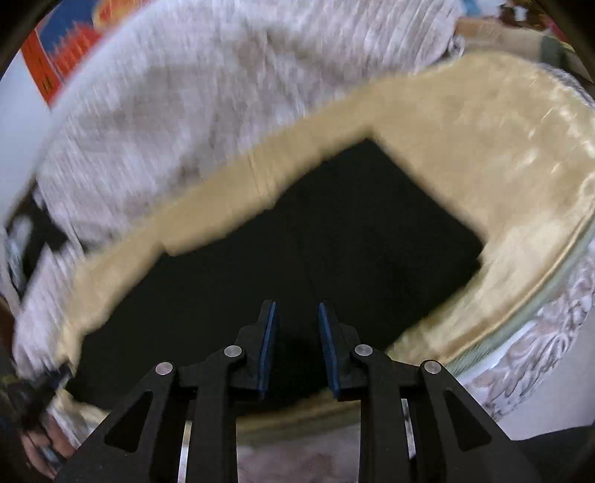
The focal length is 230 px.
- farthest of the surface at [390, 185] and the surface at [347, 78]: the surface at [347, 78]
- camera range to the surface at [419, 359]: 4in
- camera depth of the surface at [388, 83]: 13in
- Euclidean the surface at [347, 78]–the surface at [137, 127]: 20in
- the surface at [137, 127] camera distance: 16in
- true distance the surface at [390, 185] to the surface at [419, 359]: 5in
